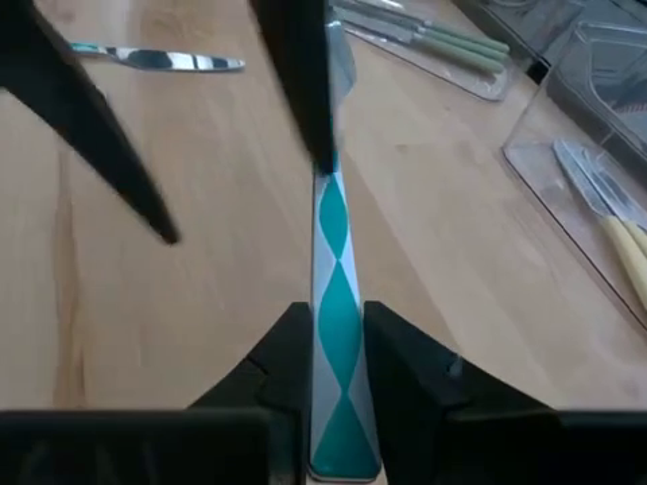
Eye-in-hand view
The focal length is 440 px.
Between the patterned handle at (329, 270) and pixel (538, 101), the lens is nearest to the patterned handle at (329, 270).
